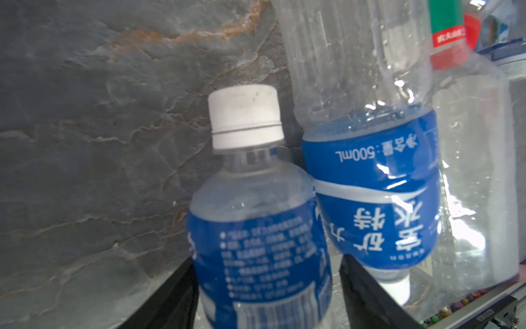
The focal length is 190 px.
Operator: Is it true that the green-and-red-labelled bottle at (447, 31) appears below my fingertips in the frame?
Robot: No.
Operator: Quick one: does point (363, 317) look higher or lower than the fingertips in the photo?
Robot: Point (363, 317) is lower in the photo.
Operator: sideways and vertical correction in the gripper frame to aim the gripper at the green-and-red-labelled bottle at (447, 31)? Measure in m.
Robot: It's 0.106m to the right and 0.103m up.
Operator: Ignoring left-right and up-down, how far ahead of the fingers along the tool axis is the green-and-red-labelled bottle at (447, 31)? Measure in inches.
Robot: 2.5in forward.
